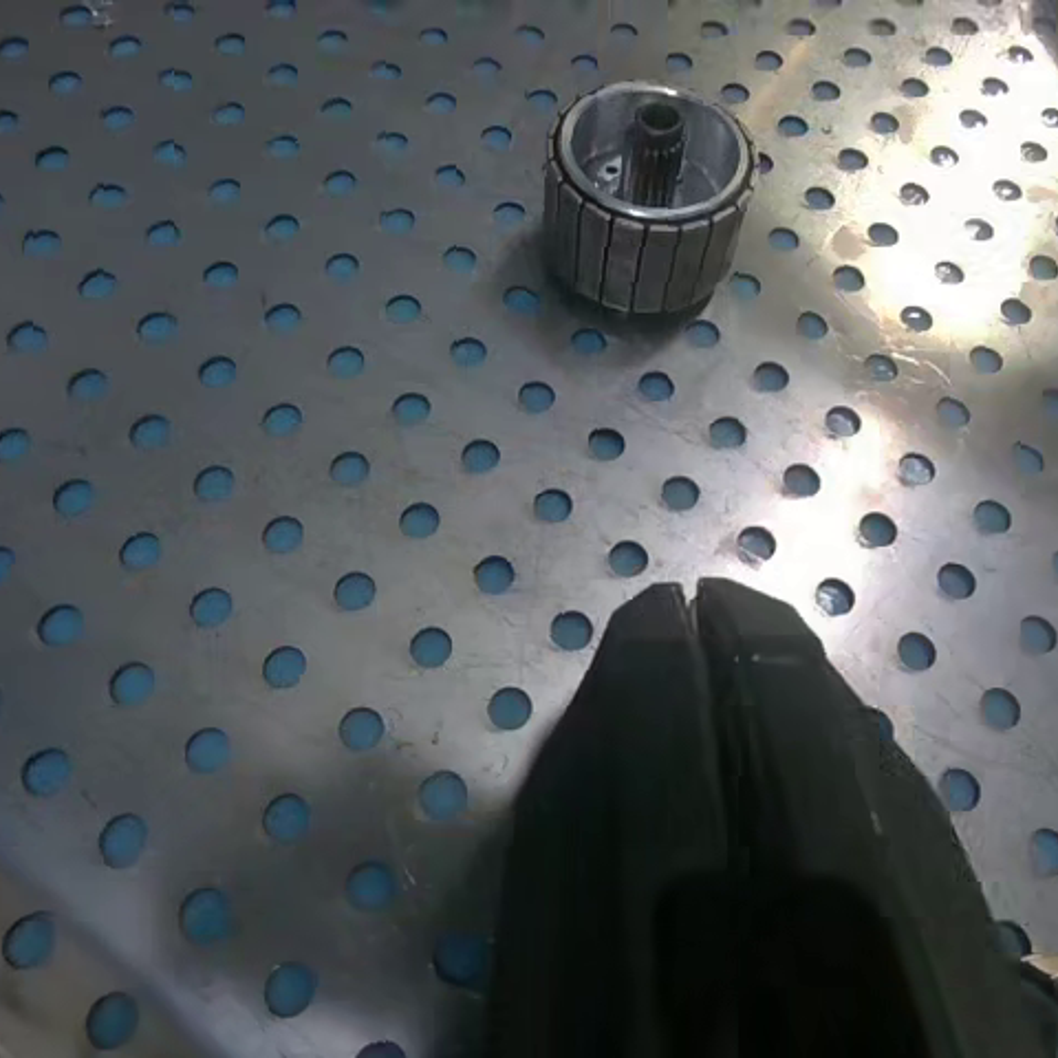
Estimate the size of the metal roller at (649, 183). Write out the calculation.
Physical size ≈ 4.0 cm
Edges: (649, 82), (649, 311)
Size in the image = 311 − 82 = 229 px
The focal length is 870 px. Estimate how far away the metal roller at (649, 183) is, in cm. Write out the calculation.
Depth = focal length × physical size ÷ size in the image = 870 × 4.0 ÷ 229 = 15.2 cm
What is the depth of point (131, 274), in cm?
14.9
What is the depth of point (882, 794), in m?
0.065
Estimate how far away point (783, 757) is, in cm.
6.6
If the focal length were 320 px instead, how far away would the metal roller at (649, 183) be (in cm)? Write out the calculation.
Depth = focal length × physical size ÷ size in the image = 320 × 4.0 ÷ 229 = 5.6 cm
